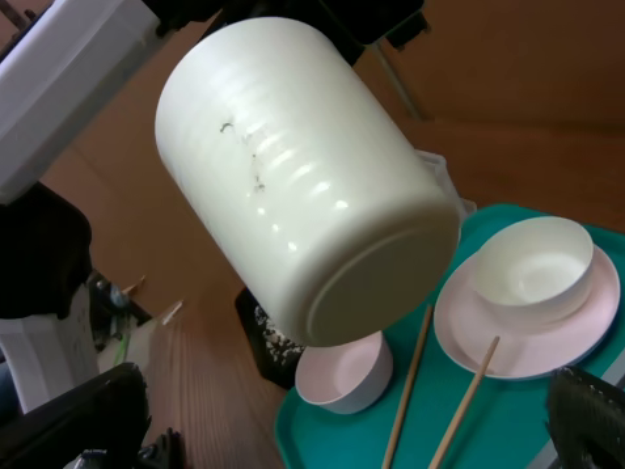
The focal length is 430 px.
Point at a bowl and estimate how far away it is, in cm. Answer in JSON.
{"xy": [343, 372], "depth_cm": 51.7}
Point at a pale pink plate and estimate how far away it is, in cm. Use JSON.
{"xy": [536, 350], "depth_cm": 39.7}
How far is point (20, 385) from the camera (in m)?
0.351
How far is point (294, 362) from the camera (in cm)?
56.4
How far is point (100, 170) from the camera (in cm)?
85.2
